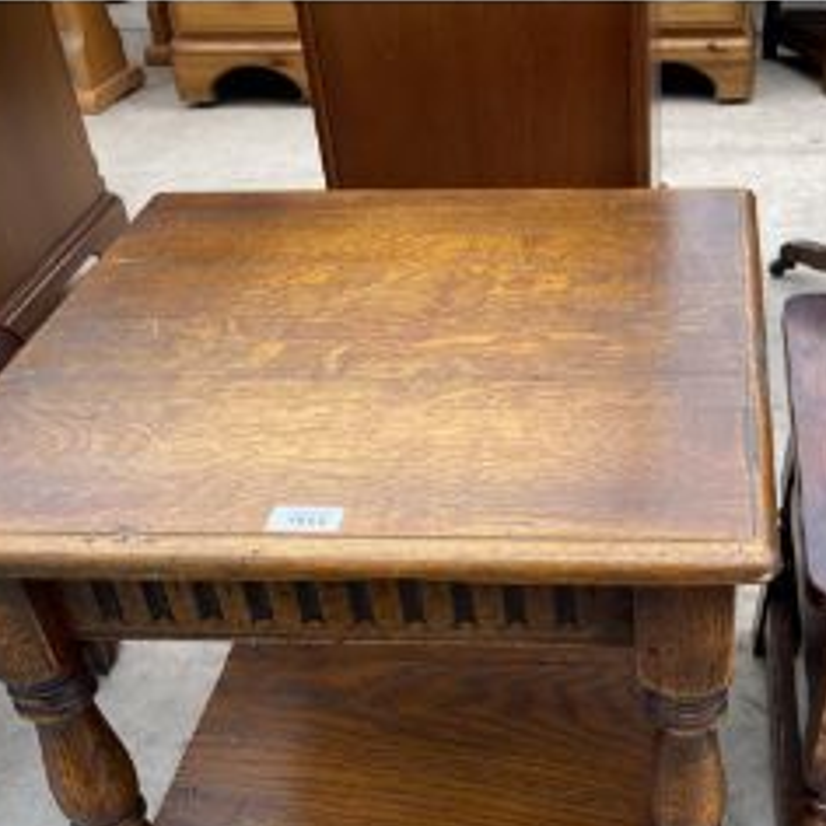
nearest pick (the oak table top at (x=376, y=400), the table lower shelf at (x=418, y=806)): the oak table top
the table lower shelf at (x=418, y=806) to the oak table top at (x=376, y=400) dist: 36.9 cm
